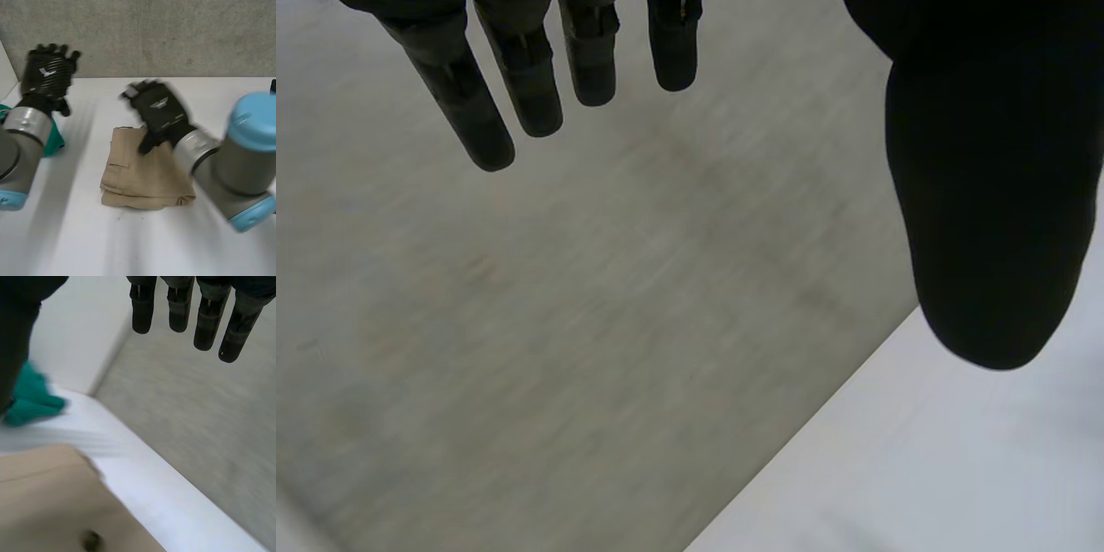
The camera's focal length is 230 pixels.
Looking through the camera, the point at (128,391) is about 850mm away.
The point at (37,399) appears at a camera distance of 478mm.
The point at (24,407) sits 423mm from the camera.
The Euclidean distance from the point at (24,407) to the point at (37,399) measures 58mm.
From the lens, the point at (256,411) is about 591mm away.
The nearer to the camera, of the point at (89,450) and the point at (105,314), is the point at (89,450).
